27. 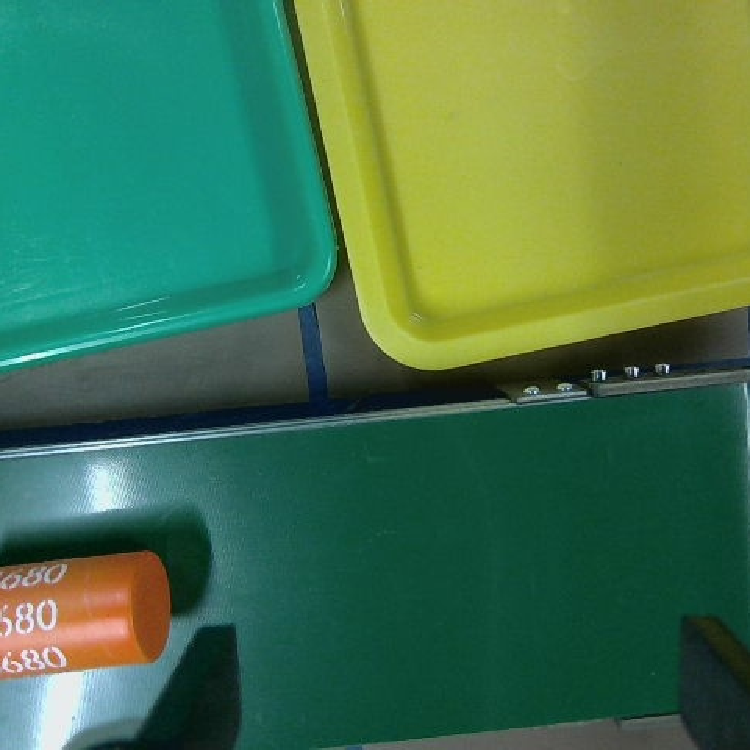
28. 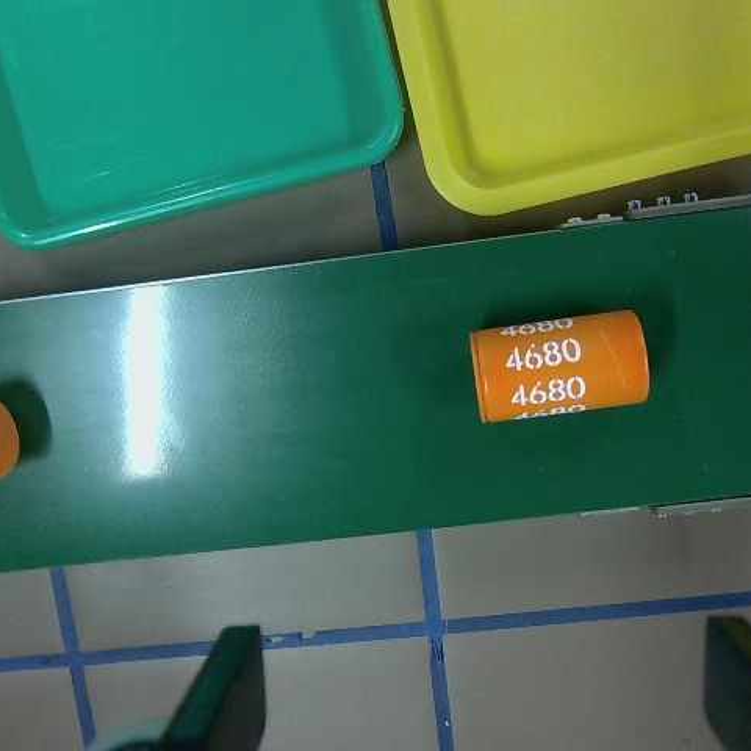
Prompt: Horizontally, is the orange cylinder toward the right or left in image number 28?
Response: right

